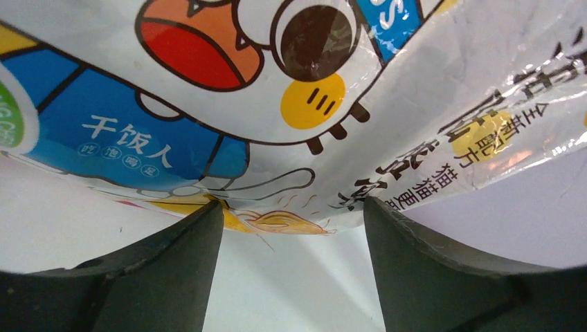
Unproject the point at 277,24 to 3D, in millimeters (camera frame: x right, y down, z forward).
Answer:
(-4, -35, 72)

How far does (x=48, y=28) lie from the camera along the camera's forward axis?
63mm

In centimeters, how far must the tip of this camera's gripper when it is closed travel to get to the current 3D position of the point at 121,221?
11.2

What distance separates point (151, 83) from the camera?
0.076m

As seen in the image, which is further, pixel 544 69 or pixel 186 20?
pixel 544 69

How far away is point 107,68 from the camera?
0.232 ft

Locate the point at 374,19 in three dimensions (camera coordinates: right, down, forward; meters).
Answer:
(0.021, -0.038, 0.077)

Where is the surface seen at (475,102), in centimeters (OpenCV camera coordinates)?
(6.0, -2.1, 9.9)

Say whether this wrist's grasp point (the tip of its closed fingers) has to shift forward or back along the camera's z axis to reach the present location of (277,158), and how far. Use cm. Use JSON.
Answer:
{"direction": "back", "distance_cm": 4.3}

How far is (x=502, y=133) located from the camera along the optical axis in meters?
0.107

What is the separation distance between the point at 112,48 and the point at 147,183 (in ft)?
0.176

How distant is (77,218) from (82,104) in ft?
0.400

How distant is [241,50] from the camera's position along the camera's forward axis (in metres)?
0.075

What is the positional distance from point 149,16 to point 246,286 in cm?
21.3

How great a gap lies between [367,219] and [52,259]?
16.2 centimetres

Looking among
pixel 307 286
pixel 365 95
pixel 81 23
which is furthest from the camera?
pixel 307 286

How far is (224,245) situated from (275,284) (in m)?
0.060

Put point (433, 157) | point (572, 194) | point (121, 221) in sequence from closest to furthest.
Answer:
point (433, 157) → point (121, 221) → point (572, 194)

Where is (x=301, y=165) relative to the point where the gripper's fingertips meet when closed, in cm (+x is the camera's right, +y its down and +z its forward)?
(0.5, -1.8, -3.7)

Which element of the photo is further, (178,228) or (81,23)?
(178,228)

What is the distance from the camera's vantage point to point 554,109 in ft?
0.335

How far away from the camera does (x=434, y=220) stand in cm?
60.4

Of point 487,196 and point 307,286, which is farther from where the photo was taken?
point 487,196

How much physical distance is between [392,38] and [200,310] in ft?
0.378

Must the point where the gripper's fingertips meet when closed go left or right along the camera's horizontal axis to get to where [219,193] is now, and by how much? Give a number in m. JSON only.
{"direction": "left", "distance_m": 0.029}

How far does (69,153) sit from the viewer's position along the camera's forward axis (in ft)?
0.295

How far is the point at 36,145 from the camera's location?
0.086 metres
